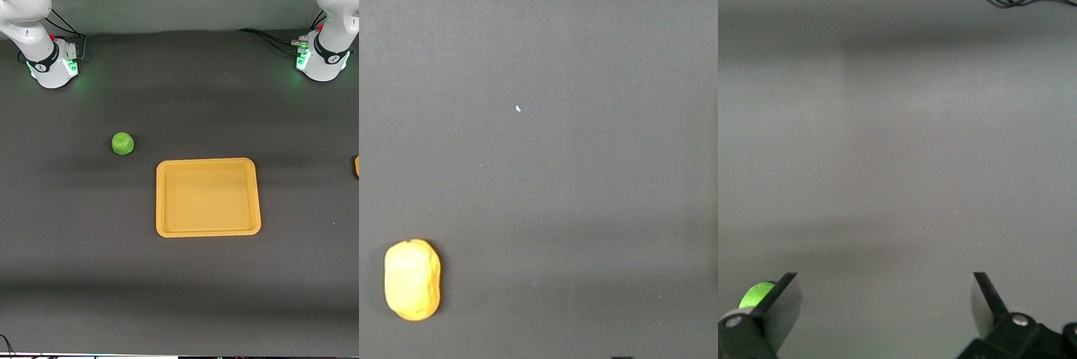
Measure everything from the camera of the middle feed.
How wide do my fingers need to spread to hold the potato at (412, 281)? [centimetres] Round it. 6
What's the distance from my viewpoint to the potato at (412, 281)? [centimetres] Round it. 53
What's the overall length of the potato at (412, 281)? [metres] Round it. 0.09
